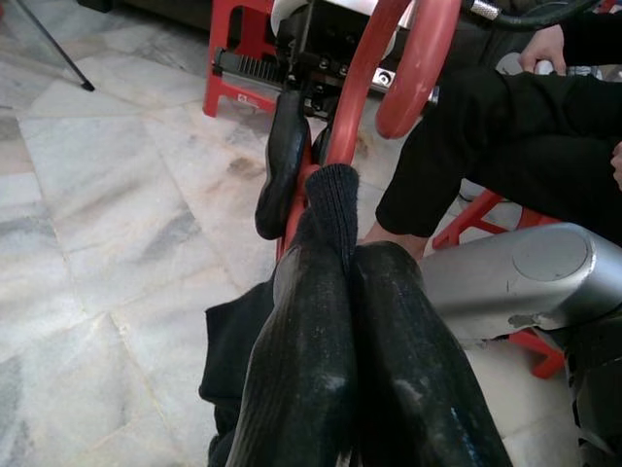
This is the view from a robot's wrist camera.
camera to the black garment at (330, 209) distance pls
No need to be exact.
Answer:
0.08 m
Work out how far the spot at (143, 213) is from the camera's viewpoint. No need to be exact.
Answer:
1.03 m
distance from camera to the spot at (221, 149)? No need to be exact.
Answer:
1.24 m
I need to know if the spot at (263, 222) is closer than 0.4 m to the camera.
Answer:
yes
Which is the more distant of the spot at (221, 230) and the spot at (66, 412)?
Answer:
the spot at (221, 230)
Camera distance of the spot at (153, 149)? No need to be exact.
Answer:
1.18 m
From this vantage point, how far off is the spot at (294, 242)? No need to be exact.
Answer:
0.08 m
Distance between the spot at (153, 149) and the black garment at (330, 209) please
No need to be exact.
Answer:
1.23 m
